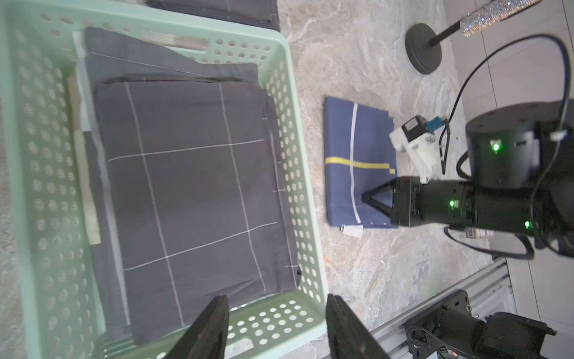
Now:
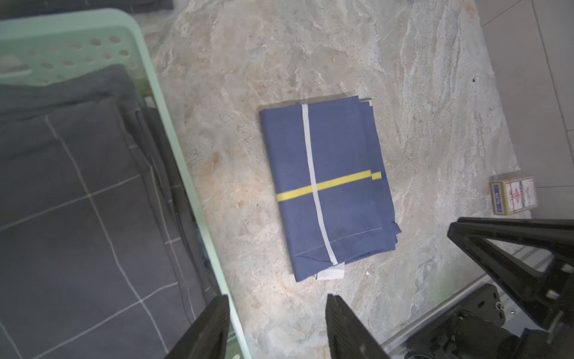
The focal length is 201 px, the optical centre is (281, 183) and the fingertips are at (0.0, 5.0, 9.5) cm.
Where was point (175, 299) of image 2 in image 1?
[273, 235]
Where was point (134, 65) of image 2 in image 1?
[260, 66]
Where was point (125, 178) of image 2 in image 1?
[255, 139]
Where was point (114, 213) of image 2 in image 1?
[245, 161]
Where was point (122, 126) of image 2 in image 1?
[263, 104]
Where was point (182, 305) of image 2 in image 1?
[281, 238]
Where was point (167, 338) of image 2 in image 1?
[261, 265]
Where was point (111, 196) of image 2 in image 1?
[244, 148]
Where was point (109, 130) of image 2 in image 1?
[254, 104]
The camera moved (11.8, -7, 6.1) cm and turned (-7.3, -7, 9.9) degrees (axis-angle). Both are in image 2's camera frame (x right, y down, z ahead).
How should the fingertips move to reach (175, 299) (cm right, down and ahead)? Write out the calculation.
In image 1: (273, 235)
Lens distortion: small
Without the rotation = (273, 235) rotated by (7.3, 7, -9.9) degrees = (304, 207)
Disparity in x = 304 - 175 = 129 px
Pixels from centre = 304 - 281 = 23 px
Depth = (focal length * move right - pixels from centre * move ahead) / disparity = (201 * 11.8 - 23 * 6.1) / 129 = (2371.8 - 140.3) / 129 = 2231.5 / 129 = 17.3 cm
Right of the camera ~ -9.1 cm
Down from the camera ~ 9.3 cm
From the fingertips = (right, down, depth) - fingertips = (-9.1, 9.3, 17.3) - (0.0, 5.0, 9.5) = (-9.1, 4.3, 7.8) cm
Between the fingers? no
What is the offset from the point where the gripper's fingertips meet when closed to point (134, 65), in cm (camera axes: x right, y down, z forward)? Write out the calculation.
In image 1: (260, 66)
Lens distortion: small
Without the rotation = (260, 66) rotated by (7.3, 7, -9.9) degrees = (260, 34)
Disparity in x = 260 - 134 = 126 px
Pixels from centre = 260 - 281 = -21 px
Depth = (focal length * move right - pixels from centre * move ahead) / disparity = (201 * 11.8 - (-21) * 6.1) / 126 = (2371.8 - (-128.1)) / 126 = 2499.9 / 126 = 19.8 cm
Right of the camera ~ -14.5 cm
Down from the camera ~ -11.0 cm
From the fingertips = (right, down, depth) - fingertips = (-14.5, -11.0, 19.8) - (0.0, 5.0, 9.5) = (-14.5, -16.0, 10.3) cm
Between the fingers? no
